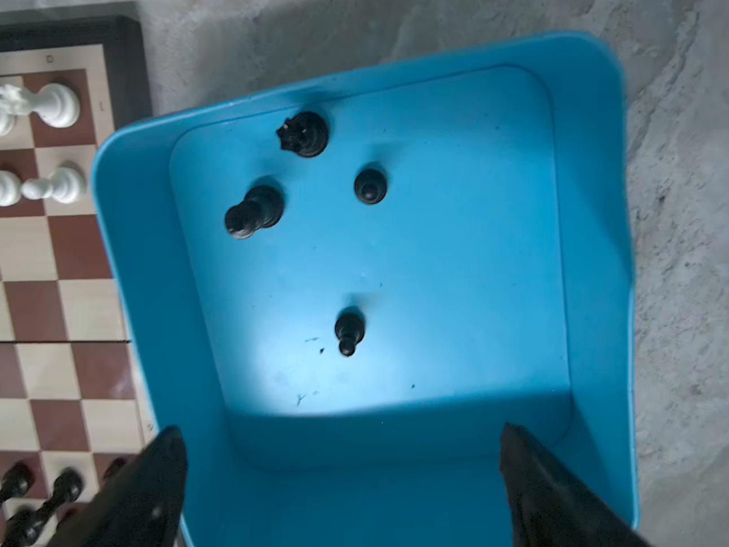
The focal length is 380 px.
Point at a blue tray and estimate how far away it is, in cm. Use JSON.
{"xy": [346, 473], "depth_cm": 21.1}
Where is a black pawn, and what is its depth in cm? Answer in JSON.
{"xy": [16, 483], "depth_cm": 21.3}
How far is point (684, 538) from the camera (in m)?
0.209
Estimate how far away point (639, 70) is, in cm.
16.7
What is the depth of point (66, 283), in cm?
19.4
